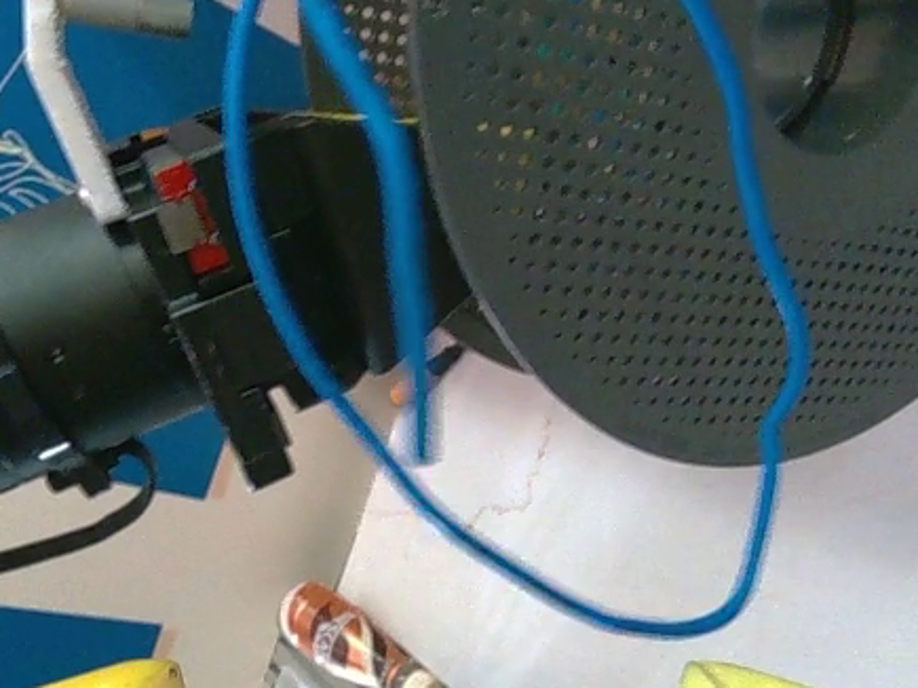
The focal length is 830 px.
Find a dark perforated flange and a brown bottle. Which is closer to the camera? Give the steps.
Dark perforated flange: pixel (566, 100), depth ≈ 14.8 cm
Brown bottle: pixel (323, 625), depth ≈ 69.9 cm
Comparison: 14.8 < 69.9
Closer to the camera: dark perforated flange
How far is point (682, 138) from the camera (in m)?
0.158
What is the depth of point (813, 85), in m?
0.185
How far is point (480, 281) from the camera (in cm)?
15.4
